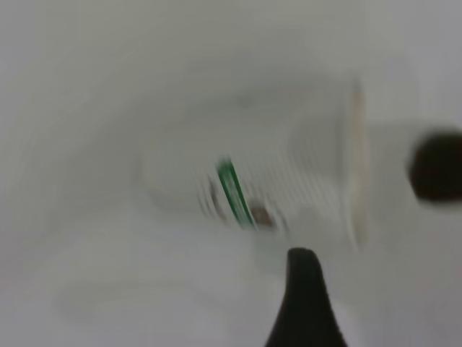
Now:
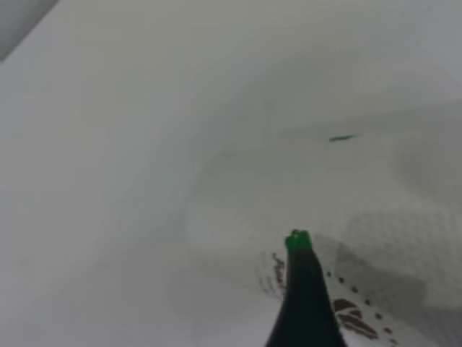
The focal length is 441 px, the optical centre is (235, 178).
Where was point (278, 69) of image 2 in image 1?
[193, 59]
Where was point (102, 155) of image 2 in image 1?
[42, 131]
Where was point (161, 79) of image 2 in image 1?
[94, 66]
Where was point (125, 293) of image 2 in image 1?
[72, 245]
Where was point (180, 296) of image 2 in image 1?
[123, 240]
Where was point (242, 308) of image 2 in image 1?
[176, 241]
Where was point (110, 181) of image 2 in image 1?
[51, 153]
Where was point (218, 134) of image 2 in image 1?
[148, 110]
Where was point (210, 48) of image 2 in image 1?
[137, 42]
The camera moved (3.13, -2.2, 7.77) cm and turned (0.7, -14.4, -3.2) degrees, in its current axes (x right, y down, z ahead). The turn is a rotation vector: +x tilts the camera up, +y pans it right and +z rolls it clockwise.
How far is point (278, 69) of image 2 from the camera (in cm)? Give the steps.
Same point in image 1: (193, 59)
Lens distortion: small
Without the rotation = (193, 59) rotated by (-0.7, 14.4, 3.2) degrees = (311, 65)
Disparity in x = 311 - 278 = 33 px
Pixels from centre = 311 - 235 = 76 px
Depth = (focal length × move right - pixels from centre × move ahead) / disparity = (441 × 3.13 - 76 × 7.77) / 33 = (1380.33 - 590.52) / 33 = 789.81 / 33 = 23.9 cm
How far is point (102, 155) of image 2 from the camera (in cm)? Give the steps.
Same point in image 1: (42, 131)
Lens distortion: small
Without the rotation = (42, 131) rotated by (-0.7, 14.4, 3.2) degrees = (166, 133)
Disparity in x = 166 - 102 = 64 px
Pixels from centre = 166 - 235 = -69 px
Depth = (focal length × move right - pixels from centre × move ahead) / disparity = (441 × 3.13 - (-69) × 7.77) / 64 = (1380.33 - (-536.13)) / 64 = 1916.46 / 64 = 29.9 cm
